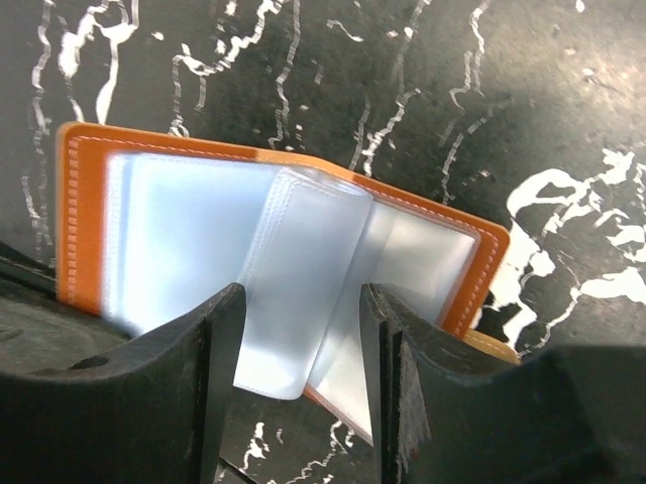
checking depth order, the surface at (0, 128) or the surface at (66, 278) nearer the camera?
the surface at (66, 278)
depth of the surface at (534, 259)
around 5.2 in
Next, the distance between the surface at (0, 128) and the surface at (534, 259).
around 11.1 in
